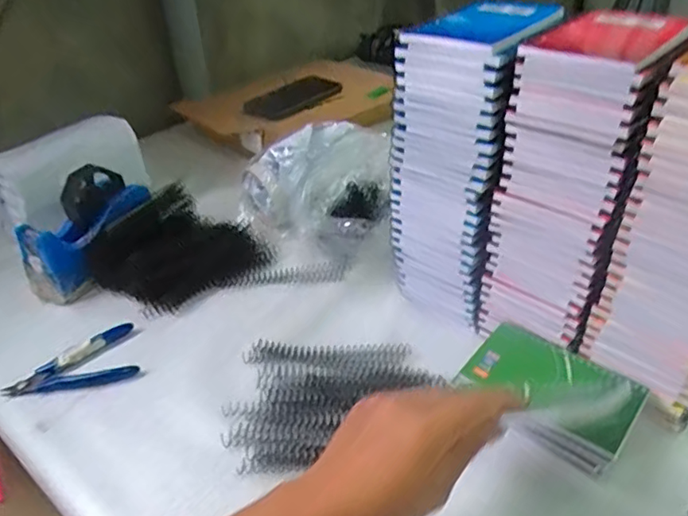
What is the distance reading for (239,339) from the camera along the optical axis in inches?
22.33

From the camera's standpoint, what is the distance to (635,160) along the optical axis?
1.252 feet

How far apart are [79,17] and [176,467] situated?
82.0cm

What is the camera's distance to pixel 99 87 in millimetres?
1130

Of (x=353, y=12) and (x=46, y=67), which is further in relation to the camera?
(x=353, y=12)

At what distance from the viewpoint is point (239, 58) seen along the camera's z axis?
1.196 m

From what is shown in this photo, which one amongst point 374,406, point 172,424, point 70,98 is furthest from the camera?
point 70,98

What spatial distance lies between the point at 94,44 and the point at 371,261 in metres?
0.740

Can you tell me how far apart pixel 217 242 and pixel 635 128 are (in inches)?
18.52

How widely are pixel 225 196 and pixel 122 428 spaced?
0.364 metres

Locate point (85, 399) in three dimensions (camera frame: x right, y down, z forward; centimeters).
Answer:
(-23.8, 13.0, 51.6)

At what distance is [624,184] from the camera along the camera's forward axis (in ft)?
1.297

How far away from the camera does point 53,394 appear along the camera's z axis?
0.516 m

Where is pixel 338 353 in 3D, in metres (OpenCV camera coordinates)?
(-0.005, 0.093, 0.546)

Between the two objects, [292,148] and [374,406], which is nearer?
[374,406]

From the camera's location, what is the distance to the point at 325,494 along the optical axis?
1.011 ft

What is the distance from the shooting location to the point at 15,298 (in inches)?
29.39

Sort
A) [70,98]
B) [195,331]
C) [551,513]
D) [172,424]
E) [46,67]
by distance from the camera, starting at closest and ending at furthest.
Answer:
[551,513]
[172,424]
[195,331]
[46,67]
[70,98]

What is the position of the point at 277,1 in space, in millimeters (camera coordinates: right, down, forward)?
(-144, -559, 1223)

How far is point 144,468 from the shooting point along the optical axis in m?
0.463

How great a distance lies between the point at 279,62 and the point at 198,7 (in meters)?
0.248

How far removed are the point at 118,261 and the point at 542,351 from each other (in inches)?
18.61

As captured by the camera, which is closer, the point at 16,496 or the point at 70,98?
the point at 16,496
